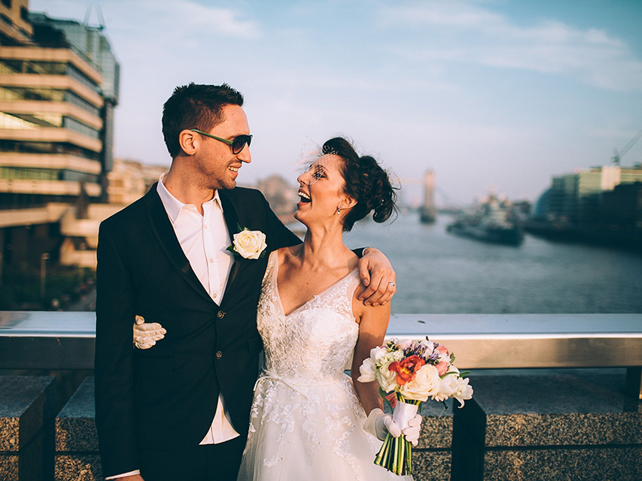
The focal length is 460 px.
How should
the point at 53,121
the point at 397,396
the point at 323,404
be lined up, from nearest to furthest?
the point at 397,396 → the point at 323,404 → the point at 53,121

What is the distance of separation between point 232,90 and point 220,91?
66mm

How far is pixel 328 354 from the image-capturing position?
2356 mm

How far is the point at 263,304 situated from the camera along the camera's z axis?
2429mm

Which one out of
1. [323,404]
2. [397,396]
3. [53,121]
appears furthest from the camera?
[53,121]

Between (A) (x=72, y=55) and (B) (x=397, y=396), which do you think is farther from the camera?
(A) (x=72, y=55)

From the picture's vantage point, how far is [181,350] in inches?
79.4

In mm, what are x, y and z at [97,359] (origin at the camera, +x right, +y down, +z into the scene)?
(-932, 497, 1933)

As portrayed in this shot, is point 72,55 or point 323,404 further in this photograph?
point 72,55

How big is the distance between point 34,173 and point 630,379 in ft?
219

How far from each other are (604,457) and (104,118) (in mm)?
81500

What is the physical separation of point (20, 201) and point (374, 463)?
62.1 m

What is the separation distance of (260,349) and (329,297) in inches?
16.8

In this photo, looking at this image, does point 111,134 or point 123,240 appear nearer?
point 123,240

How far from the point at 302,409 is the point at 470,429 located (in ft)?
3.30

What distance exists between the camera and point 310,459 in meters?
2.16

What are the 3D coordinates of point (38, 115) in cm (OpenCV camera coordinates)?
(-3687, -1637, 6052)

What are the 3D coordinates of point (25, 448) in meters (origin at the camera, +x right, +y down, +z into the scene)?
(-1.47, 1.04, 2.31)

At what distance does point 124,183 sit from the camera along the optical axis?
70.9 m

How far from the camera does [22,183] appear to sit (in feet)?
174

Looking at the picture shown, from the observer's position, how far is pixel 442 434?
2.48 metres

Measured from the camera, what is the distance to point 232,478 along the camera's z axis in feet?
7.08

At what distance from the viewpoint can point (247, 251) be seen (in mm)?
2081
